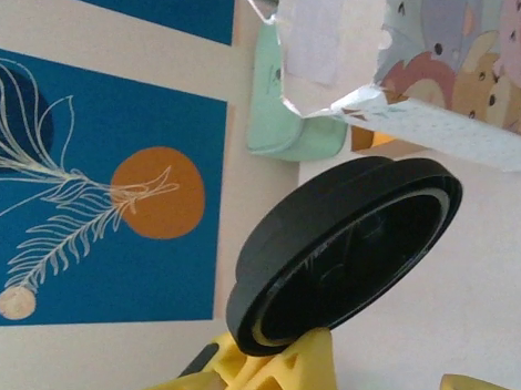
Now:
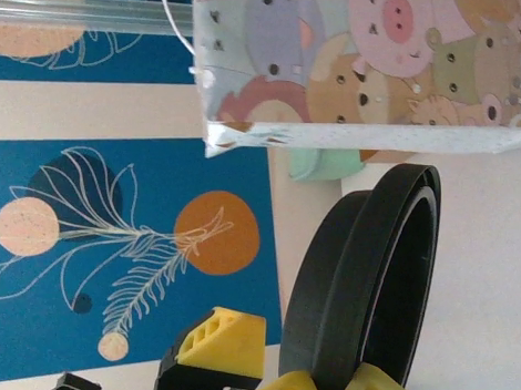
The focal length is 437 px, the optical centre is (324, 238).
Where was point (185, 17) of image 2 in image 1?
out of view
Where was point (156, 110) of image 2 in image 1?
[110, 41]
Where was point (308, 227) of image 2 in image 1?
[256, 204]
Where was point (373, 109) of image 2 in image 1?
[495, 111]
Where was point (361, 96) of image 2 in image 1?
[491, 97]
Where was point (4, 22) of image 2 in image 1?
out of view
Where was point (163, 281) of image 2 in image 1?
[89, 237]
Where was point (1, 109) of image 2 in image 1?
out of view
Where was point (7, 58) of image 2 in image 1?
out of view
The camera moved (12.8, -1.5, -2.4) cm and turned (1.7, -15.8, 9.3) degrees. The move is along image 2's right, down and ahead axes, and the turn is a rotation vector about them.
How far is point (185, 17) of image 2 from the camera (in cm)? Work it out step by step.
Same point in image 1: out of view, so can't triangulate
Estimated depth ~ 82.9 cm
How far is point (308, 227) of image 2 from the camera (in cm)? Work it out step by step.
Same point in image 1: (256, 204)
Lens distortion: small
Corrected for the turn = (256, 204) rotated by (-1.7, 15.8, -9.3) degrees = (373, 219)
Parallax in x = 373 - 308 = 65 px
Pixels from centre = 373 - 324 = 49 px
Depth = (focal length * move right - pixels from centre * move ahead) / parallax = (437 * 12.8 - 49 * (-2.4)) / 65 = (5593.6 - (-117.6)) / 65 = 5711.2 / 65 = 87.9 cm
